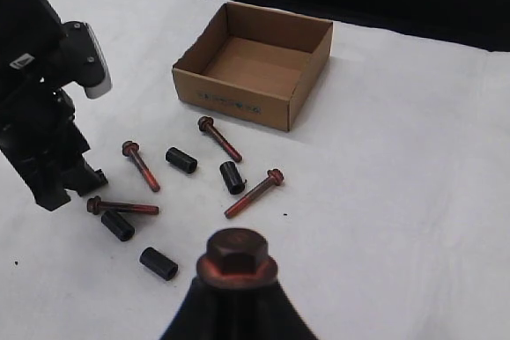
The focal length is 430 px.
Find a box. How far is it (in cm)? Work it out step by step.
Position in the image: (255, 64)
Endpoints: (194, 43), (316, 78)
Size in the image = √((316 − 194)² + (78 − 43)²) = 127 px
Actual size ≈ 15.5 cm
Distance from the camera = focal length × actual size / size in the image = 430 × 15.5 / 127 = 52.5 cm
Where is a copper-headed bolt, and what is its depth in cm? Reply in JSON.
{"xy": [131, 148], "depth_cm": 48.7}
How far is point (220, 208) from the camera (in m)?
0.442
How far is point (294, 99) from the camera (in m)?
0.472
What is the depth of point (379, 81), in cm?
52.1
